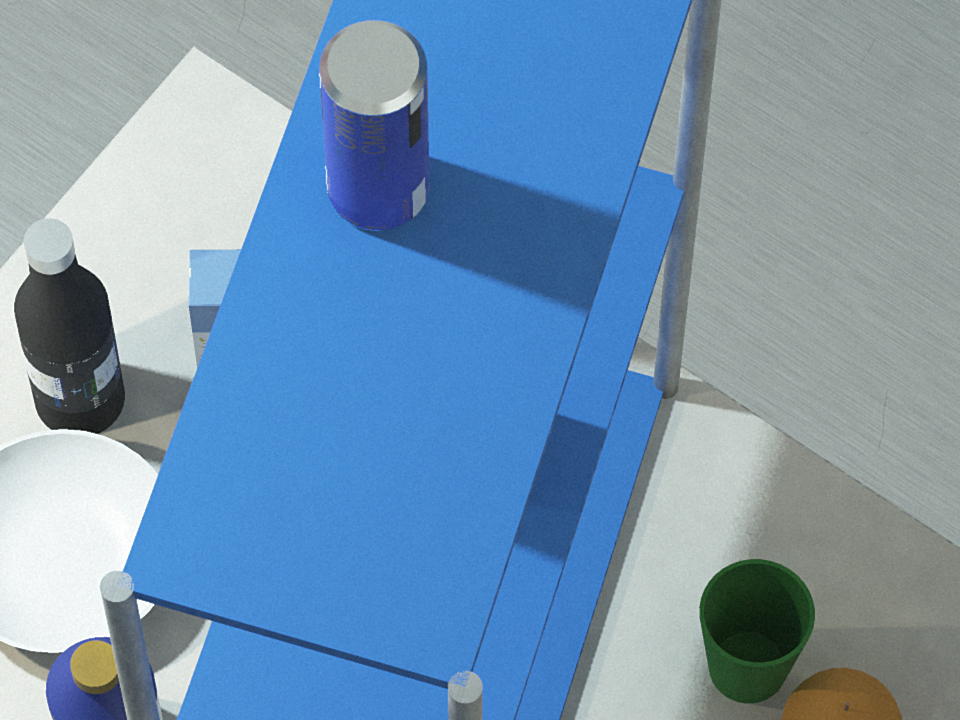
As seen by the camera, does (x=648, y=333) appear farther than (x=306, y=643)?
Yes

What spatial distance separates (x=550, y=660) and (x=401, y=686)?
0.327 meters

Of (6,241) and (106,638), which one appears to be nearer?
(106,638)

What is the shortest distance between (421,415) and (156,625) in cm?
62.4

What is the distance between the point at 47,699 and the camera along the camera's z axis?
2586 millimetres

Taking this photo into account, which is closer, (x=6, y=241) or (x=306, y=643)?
(x=306, y=643)

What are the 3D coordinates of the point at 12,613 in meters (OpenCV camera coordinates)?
(-0.300, 0.163, 2.705)

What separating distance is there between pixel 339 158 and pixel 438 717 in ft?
1.310

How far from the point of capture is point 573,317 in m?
2.153

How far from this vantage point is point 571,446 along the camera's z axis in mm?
2438

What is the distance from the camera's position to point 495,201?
7.156 feet

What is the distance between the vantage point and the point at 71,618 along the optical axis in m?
2.708

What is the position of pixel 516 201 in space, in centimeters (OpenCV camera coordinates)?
(1.9, -8.2, 218.1)

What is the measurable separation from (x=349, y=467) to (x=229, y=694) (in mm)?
298

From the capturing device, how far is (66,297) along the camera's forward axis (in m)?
2.610

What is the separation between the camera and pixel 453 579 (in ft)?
6.864

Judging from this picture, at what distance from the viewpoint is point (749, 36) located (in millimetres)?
3758
